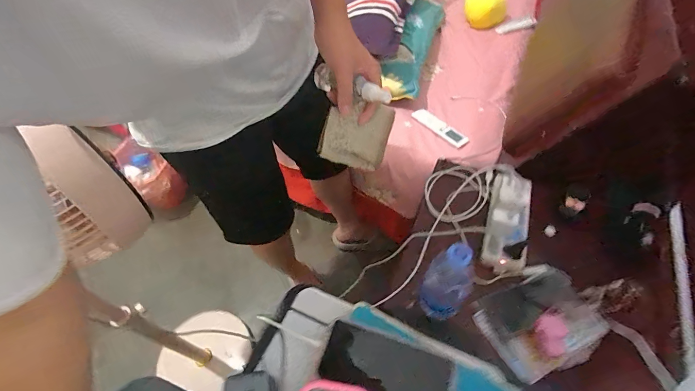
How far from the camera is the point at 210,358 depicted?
104.5 cm

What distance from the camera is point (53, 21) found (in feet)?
0.60

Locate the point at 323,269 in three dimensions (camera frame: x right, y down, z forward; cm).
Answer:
(-10.0, 30.8, 135.9)

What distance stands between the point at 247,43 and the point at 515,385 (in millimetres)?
508

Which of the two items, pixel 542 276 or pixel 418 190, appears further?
pixel 418 190

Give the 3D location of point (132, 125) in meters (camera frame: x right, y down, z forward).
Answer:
(-0.295, -0.097, 0.455)

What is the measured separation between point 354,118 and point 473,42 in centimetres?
104.0

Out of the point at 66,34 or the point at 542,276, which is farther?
the point at 542,276

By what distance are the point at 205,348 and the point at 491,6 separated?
1.54 meters

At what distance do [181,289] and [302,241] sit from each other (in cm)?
48.1

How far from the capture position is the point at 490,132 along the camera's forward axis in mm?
983

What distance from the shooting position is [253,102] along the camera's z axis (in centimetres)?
47.9

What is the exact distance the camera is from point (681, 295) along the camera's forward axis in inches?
20.82

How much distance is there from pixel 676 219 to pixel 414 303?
490 millimetres

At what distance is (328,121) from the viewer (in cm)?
46.1

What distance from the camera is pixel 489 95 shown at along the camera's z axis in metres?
1.07

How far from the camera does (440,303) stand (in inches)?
20.40

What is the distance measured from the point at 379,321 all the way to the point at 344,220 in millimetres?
669

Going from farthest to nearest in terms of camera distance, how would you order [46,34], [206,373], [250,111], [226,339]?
1. [226,339]
2. [206,373]
3. [250,111]
4. [46,34]

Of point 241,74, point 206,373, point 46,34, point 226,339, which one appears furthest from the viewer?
point 226,339

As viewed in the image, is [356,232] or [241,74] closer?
[241,74]

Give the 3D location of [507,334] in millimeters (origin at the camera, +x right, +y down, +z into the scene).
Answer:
(263, 229, 535)

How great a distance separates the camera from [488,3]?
1.20 meters
